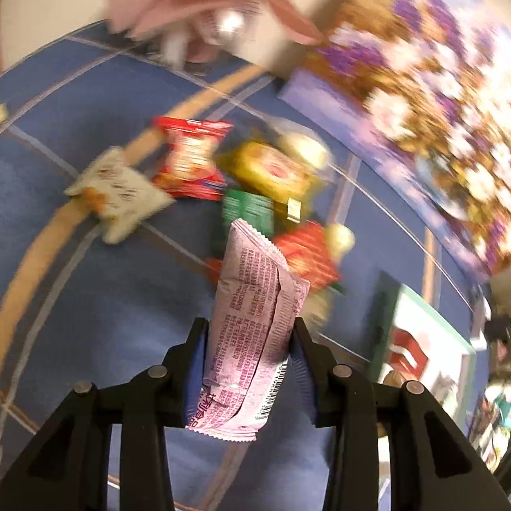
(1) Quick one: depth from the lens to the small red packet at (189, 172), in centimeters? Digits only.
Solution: 20.3
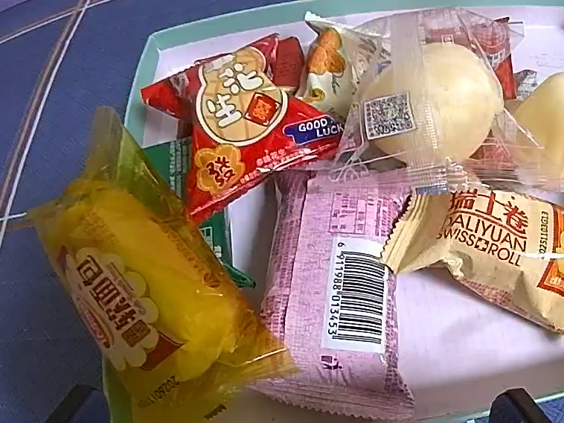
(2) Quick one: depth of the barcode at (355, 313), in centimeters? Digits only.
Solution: 14.7
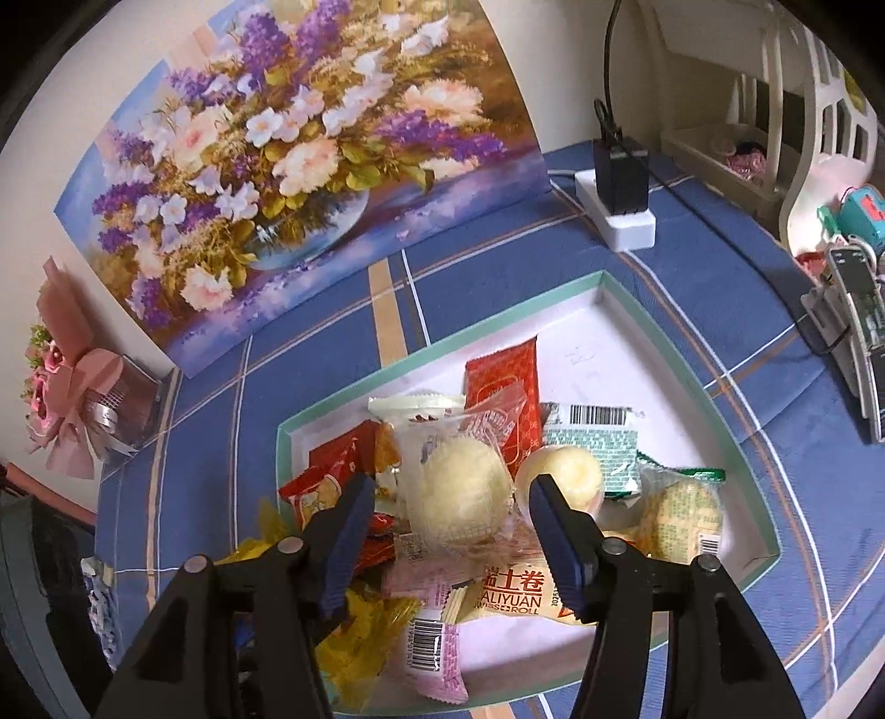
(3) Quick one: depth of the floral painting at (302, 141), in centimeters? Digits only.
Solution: 25.6
